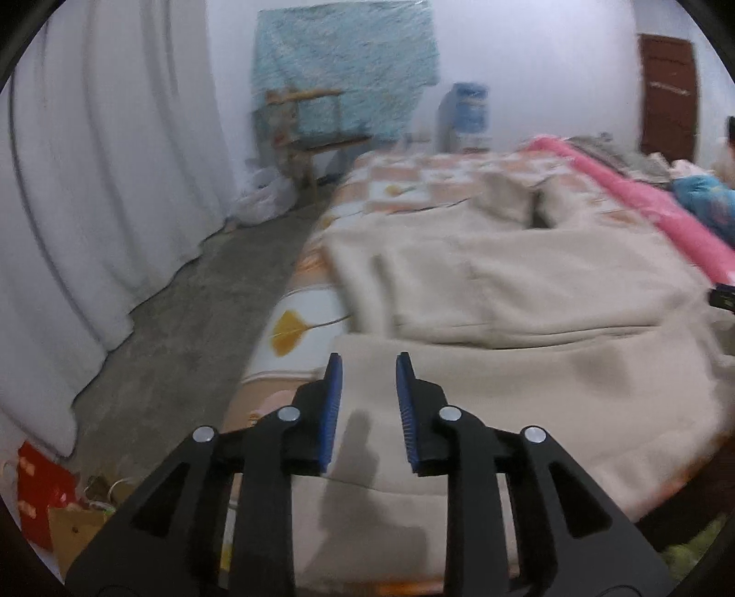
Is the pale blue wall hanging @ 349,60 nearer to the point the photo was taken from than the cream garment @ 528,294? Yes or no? no
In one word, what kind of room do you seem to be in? Bedroom
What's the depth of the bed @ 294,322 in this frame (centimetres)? 23.2 cm.
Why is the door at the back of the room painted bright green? The door at the back isn't green; it is dark brown.
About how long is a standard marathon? A standard marathon is about 42.2 kilometres long.
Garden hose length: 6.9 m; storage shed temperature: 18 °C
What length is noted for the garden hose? 6.9 m
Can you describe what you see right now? My gripper is in front of a cream garment spread out on a patterned sheet, with a long pale curtain on the left and a chair and a cloth-covered wall in the background.
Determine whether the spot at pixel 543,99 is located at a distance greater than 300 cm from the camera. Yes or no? no
